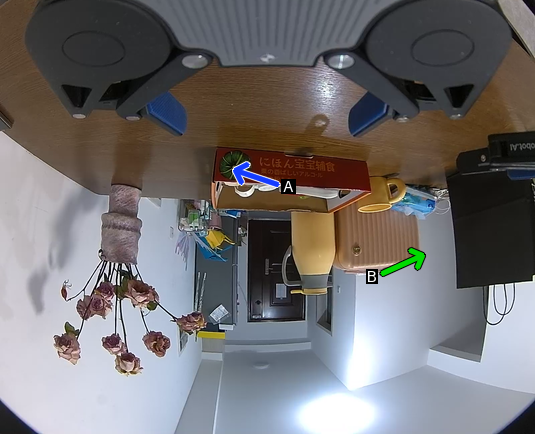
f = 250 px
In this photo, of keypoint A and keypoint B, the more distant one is keypoint B.
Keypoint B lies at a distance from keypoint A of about 342.8 cm.
